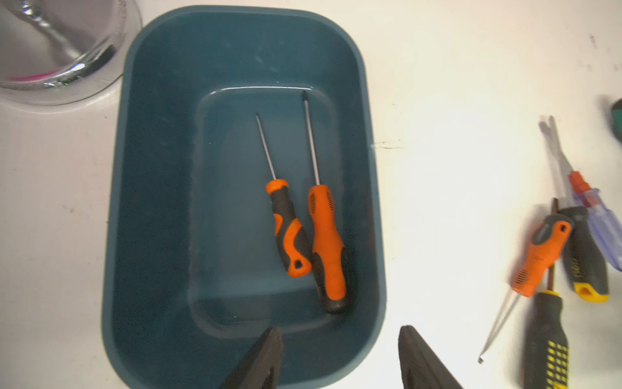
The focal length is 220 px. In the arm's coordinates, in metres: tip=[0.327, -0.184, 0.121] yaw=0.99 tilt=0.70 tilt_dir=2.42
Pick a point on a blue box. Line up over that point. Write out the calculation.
Blue box: at (151, 201)
Spot straight below the gripper: (314, 293)
Offset right in the picture ≈ -0.120 m
Offset up in the picture ≈ 0.067 m
Picture right, in the arm's axes = (cos(yaw), sin(yaw)) = (cos(0.99), sin(0.99)) = (0.549, 0.836)
Picture up, in the arm's axes = (-sin(yaw), cos(yaw)) = (-0.836, 0.549)
Move = offset right × picture right + offset up × picture up = -0.120 × (0.549, 0.836) + 0.067 × (-0.836, 0.549) = (-0.122, -0.064) m
Target = tip + move = (0.327, -0.184) + (-0.122, -0.064) = (0.205, -0.248) m
Distance to move = √((-0.122)² + (-0.064)²) = 0.138 m
Lined up before moving (within 0.02 m)? 0.138 ≥ 0.02, so no
